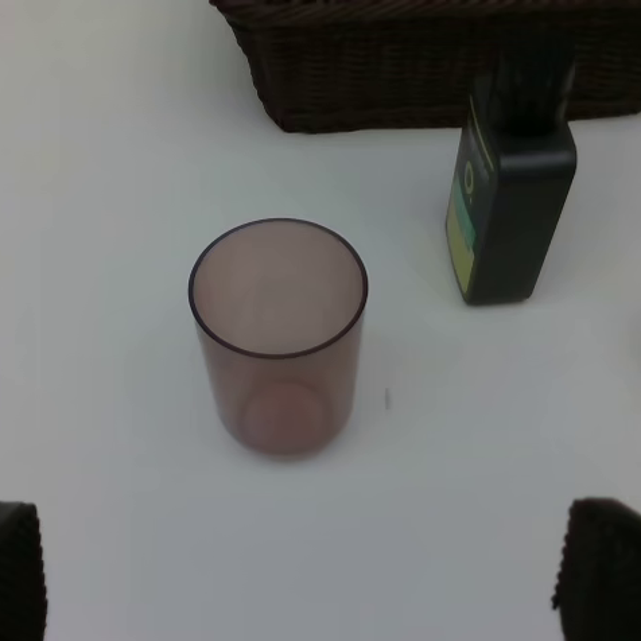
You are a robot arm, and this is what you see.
Coming at the dark green bottle at (x=513, y=202) from the same side as the cup at (x=279, y=338): is that the right or left in the camera image? Return JSON.
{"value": "left"}

If this image were projected onto a see-through screen, is the dark basket at (x=449, y=68) on the left or right for viewers on the projector's side? Return JSON.
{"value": "right"}

Suppose the cup at (x=279, y=338) and the dark green bottle at (x=513, y=202) switched positions. On which side of the dark green bottle at (x=513, y=202) would the cup at (x=279, y=338) then be, left or right? Return JSON.
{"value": "right"}

